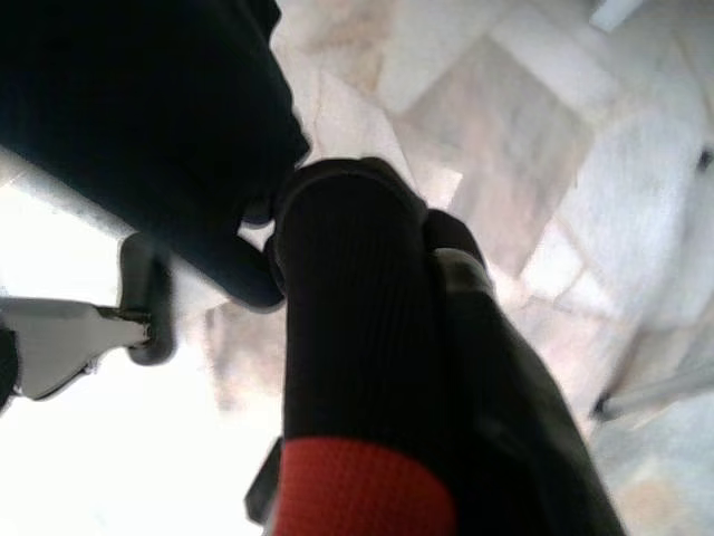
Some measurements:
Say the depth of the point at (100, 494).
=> That's 66.6 cm.
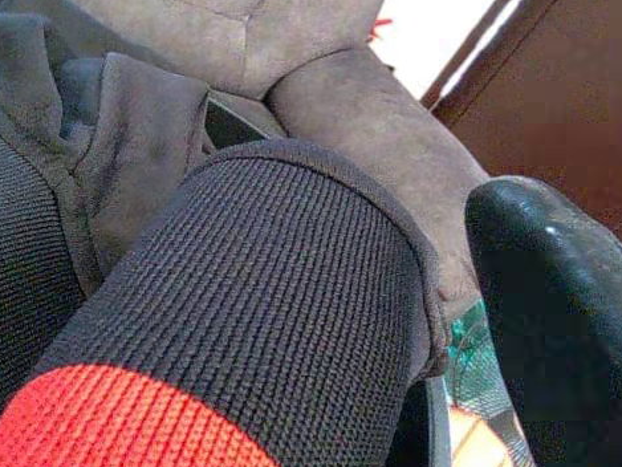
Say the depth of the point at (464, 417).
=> That's 73.3 cm.
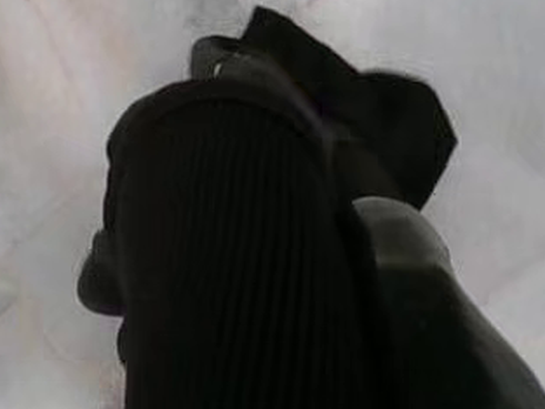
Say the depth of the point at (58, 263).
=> That's 64.5 cm.
